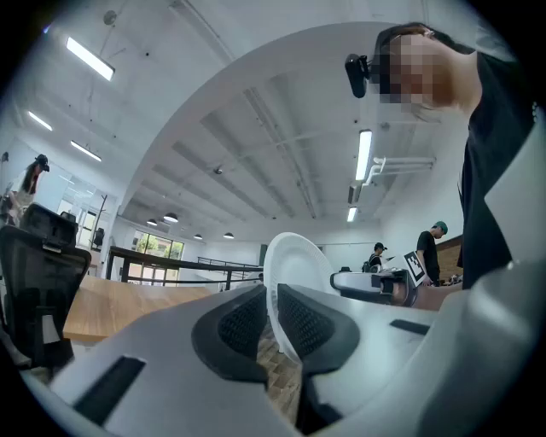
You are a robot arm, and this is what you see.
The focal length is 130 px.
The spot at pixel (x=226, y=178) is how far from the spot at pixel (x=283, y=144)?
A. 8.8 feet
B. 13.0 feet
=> A. 8.8 feet
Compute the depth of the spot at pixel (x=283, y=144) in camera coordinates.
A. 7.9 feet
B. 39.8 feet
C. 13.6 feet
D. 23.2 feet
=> A. 7.9 feet
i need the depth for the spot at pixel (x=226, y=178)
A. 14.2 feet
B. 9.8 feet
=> A. 14.2 feet
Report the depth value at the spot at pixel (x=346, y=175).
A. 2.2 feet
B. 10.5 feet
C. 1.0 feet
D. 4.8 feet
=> B. 10.5 feet
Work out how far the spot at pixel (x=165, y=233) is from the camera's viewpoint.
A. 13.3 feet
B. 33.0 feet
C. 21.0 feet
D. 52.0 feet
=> C. 21.0 feet
